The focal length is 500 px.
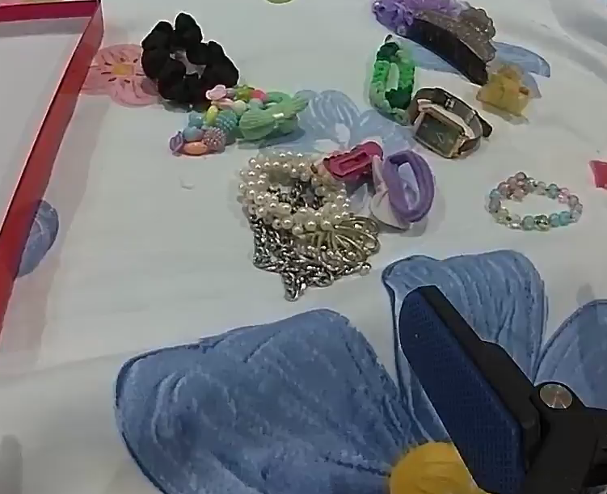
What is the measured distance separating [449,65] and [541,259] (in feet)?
0.68

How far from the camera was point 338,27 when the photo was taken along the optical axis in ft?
1.31

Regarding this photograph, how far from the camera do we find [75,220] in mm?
234

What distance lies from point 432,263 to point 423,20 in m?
0.27

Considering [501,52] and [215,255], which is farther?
[501,52]

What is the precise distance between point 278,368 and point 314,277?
67 mm

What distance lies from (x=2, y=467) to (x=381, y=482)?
0.13 metres

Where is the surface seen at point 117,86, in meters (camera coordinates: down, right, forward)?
(-0.109, -0.126, 0.310)

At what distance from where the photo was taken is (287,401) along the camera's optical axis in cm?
17.9

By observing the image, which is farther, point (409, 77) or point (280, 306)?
point (409, 77)

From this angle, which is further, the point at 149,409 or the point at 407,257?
the point at 407,257

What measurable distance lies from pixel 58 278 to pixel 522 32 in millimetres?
510

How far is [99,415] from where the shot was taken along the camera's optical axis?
0.508ft

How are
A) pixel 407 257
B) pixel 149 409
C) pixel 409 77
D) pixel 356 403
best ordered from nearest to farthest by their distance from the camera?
1. pixel 149 409
2. pixel 356 403
3. pixel 407 257
4. pixel 409 77

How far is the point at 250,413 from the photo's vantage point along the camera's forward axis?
173 millimetres

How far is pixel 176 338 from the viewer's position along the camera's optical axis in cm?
20.5

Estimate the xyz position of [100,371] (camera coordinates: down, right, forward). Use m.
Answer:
(0.046, -0.068, 0.161)

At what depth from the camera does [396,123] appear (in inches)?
13.13

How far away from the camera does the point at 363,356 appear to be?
0.633 feet

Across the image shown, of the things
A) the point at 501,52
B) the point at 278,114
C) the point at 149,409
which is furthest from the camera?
the point at 501,52

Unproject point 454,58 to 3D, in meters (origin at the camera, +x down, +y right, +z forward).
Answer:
(-0.155, 0.138, 0.400)

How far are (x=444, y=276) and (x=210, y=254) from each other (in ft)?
0.37

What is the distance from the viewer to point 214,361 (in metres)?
0.17
